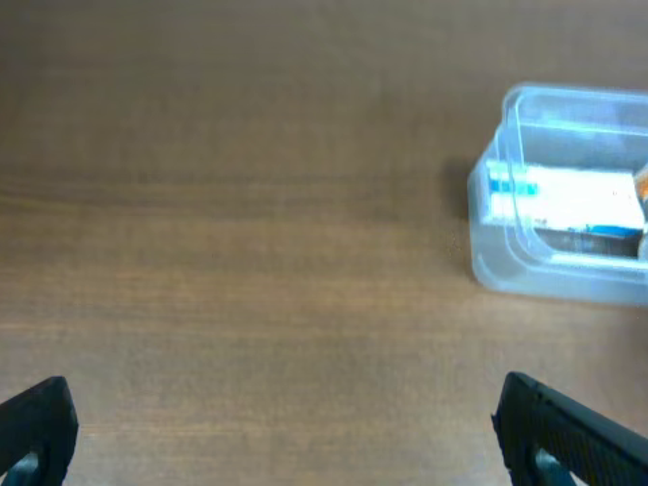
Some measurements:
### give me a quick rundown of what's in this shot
A brown wood-grain surface with a clear plastic bin at the right holding a blue-and-white item and something partly cut off by the frame, plus two dark gripper fingers at the bottom corners.

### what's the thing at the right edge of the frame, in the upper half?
It's a clear, open-topped container with a few items in it.

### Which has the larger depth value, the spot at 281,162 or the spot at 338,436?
The spot at 281,162.

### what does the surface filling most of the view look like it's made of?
It looks like brown wood, or something with a wood-grain finish.

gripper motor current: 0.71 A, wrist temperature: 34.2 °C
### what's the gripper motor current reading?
The gripper motor current is 0.71 A.

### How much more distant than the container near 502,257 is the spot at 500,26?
0.155 m.

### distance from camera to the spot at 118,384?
0.305 m.

